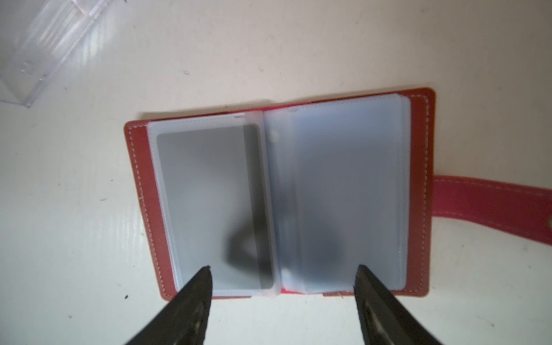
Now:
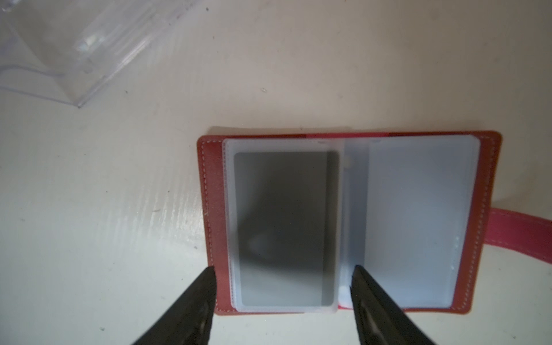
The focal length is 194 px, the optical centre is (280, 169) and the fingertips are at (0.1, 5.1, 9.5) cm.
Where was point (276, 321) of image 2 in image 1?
[227, 307]
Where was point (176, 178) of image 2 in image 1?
[117, 167]
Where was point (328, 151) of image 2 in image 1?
[244, 124]
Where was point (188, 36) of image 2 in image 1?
[112, 29]
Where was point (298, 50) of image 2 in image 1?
[215, 28]
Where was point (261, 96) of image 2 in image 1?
[184, 78]
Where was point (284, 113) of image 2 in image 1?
[207, 92]
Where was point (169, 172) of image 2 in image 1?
[108, 160]
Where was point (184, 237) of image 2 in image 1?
[131, 224]
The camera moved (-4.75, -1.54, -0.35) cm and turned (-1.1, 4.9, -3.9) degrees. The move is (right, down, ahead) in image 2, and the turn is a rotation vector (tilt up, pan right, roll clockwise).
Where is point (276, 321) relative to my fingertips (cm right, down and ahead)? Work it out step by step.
Match in image 1: (227, 307)
Lens distortion: small
With the camera's turn undone = (227, 307) rotated by (1.1, -4.9, 3.9) degrees = (200, 301)
Parallax in x = 200 − 276 = -76 px
Pixels from centre = 200 − 280 = -80 px
Depth = (focal length × move right − pixels from centre × move ahead) ÷ parallax = (194 × (-4.75) − (-80) × (-0.35)) ÷ (-76) = (-921.5 − 28) ÷ (-76) = -949.5 ÷ (-76) = 12.5 cm
Right of the camera ≈ -0.3 cm
Down from the camera ≈ 9.2 cm
From the fingertips = (right, down, depth) − fingertips = (-0.3, 9.2, 12.5) − (0.1, 5.1, 9.5) = (-0.4, 4.1, 3.0) cm
Would closing now pinch that exact spot? no
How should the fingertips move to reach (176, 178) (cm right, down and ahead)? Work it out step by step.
Match in image 1: (117, 167)
Lens distortion: small
With the camera's turn undone = (117, 167) rotated by (1.1, -4.9, 3.9) degrees = (87, 150)
Parallax in x = 87 − 176 = -89 px
Pixels from centre = 87 − 280 = -193 px
Depth = (focal length × move right − pixels from centre × move ahead) ÷ parallax = (194 × (-4.75) − (-193) × (-0.35)) ÷ (-89) = (-921.5 − 67.55) ÷ (-89) = -989.05 ÷ (-89) = 11.1 cm
Right of the camera = (x − centre x) × depth ÷ focal length = (176 − 280) × 11.1 ÷ 194 = -6.0 cm
Down from the camera = (y − centre y) × depth ÷ focal length = (178 − 169) × 11.1 ÷ 194 = 0.5 cm
From the fingertips = (right, down, depth) − fingertips = (-6.0, 0.5, 11.1) − (0.1, 5.1, 9.5) = (-6.1, -4.6, 1.6) cm
Would closing now pinch that exact spot? no
